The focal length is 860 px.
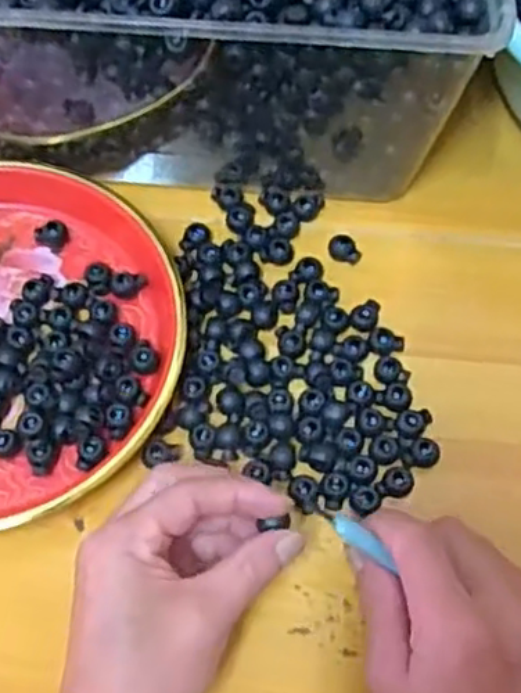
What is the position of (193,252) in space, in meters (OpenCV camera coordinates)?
(-0.039, -0.053, 0.492)

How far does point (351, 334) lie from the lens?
47.4 cm

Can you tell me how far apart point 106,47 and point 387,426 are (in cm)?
23.4

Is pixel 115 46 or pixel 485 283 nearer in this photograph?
pixel 115 46

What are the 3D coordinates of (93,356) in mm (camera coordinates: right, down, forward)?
(-89, 6, 451)

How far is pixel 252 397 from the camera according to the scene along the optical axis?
45.0cm

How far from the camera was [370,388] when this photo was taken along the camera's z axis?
459mm

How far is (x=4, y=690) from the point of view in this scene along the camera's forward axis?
41.3cm

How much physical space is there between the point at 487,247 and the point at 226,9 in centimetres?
21.0

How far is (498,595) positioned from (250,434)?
0.147 m

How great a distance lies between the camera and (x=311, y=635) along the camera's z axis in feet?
1.343

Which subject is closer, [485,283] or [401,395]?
[401,395]

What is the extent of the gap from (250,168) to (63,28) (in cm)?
15.2

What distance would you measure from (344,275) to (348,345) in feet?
0.162

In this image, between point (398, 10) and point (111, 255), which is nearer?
point (398, 10)

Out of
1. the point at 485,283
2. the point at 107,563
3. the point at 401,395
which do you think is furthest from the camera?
the point at 485,283

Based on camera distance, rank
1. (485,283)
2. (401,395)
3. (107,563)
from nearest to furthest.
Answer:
(107,563) < (401,395) < (485,283)

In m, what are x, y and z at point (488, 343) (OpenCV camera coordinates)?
(0.129, -0.002, 0.499)

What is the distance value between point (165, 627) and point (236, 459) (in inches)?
4.64

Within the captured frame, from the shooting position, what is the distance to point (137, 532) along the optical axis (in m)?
0.352

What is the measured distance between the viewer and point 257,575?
36.9 centimetres

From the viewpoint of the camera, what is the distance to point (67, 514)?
0.420 meters

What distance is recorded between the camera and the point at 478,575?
0.356 metres
